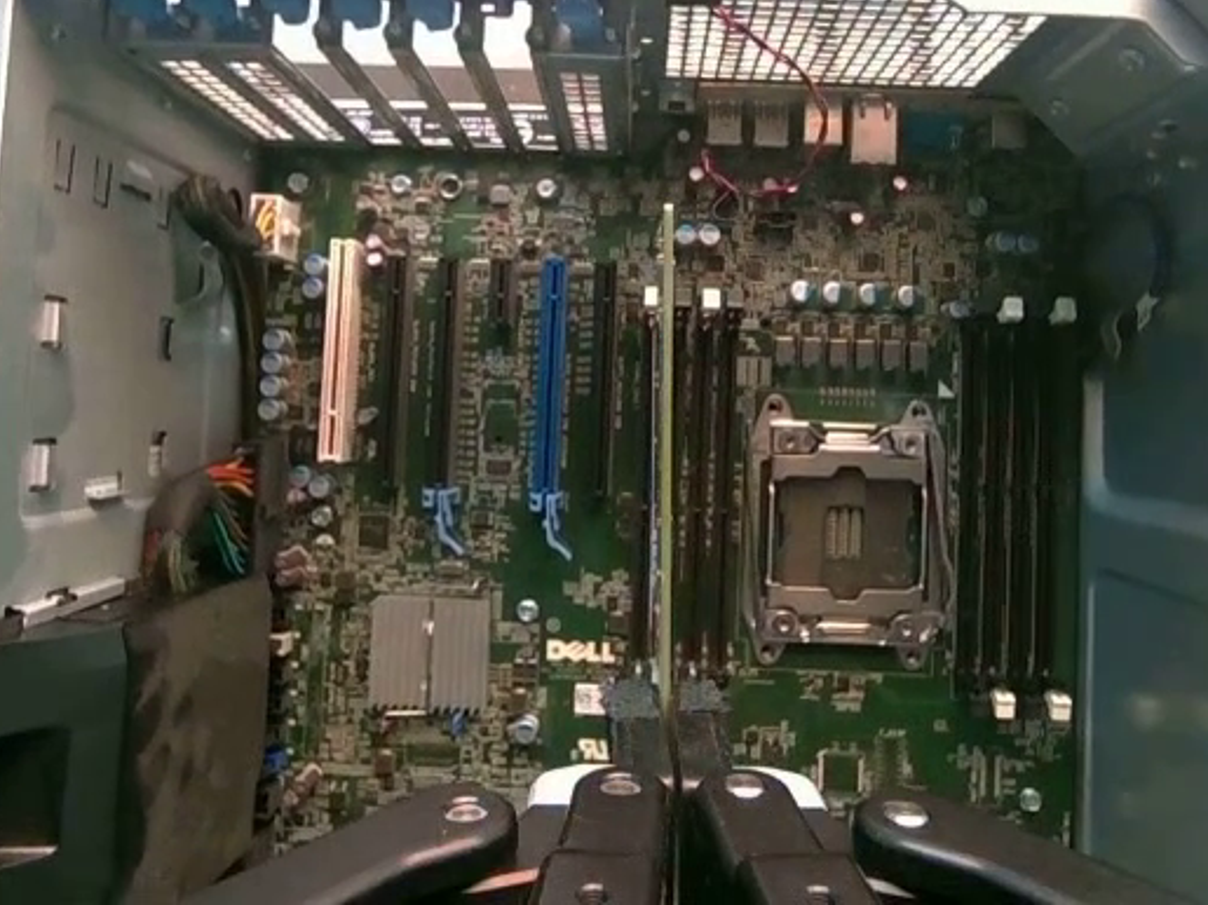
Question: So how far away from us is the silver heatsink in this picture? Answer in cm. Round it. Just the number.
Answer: 35

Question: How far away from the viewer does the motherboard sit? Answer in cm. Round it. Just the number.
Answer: 36

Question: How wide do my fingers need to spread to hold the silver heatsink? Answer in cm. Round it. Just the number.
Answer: 5

